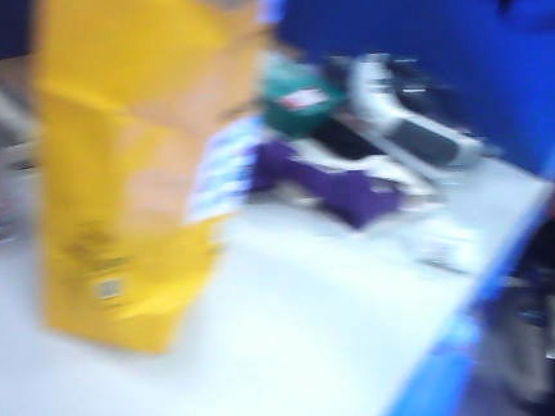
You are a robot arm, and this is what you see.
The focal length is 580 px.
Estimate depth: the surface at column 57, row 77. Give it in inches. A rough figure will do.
That's 13in.

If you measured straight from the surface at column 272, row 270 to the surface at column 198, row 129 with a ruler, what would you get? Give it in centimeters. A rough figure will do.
The distance is about 24cm.

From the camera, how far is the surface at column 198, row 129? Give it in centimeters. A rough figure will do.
Roughly 34cm from the viewpoint.

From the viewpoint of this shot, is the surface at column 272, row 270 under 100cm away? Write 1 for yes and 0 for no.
1

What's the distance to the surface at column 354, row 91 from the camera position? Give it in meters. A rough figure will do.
The camera is 0.72m from the surface at column 354, row 91.

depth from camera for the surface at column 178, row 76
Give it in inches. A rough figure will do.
Roughly 12in from the viewpoint.

